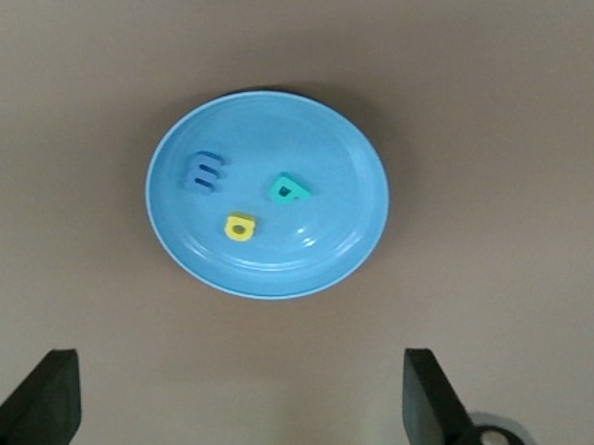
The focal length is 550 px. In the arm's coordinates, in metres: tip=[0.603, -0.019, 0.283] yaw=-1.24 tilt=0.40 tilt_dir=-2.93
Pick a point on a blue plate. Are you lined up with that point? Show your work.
Blue plate: pixel (316, 149)
Spot straight below the gripper: (282, 56)
Offset right in the picture ≈ 0.028 m
Offset up in the picture ≈ -0.076 m
Picture right, in the arm's axes = (cos(yaw), sin(yaw)) = (cos(-1.24), sin(-1.24)) = (0.325, -0.946)
Picture up, in the arm's axes = (-sin(yaw), cos(yaw)) = (0.946, 0.325)
Move = offset right × picture right + offset up × picture up = 0.028 × (0.325, -0.946) + (-0.076) × (0.946, 0.325) = (-0.063, -0.051) m
Target = tip + move = (0.603, -0.019) + (-0.063, -0.051) = (0.540, -0.070) m
Length of the move = √((-0.063)² + (-0.051)²) = 0.081 m
Lined up (within 0.02 m)? 0.081 ≥ 0.02, so no
